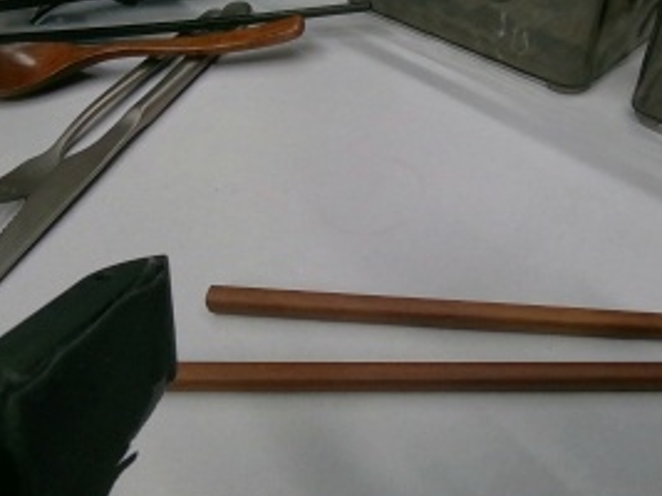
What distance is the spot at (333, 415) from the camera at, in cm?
14.2
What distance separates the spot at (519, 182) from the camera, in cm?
18.5
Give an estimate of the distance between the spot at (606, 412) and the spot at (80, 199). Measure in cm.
19.8
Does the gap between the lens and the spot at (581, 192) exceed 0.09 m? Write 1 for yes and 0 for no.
1
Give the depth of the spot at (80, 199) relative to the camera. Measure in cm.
21.9
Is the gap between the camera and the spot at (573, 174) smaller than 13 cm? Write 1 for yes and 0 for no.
0
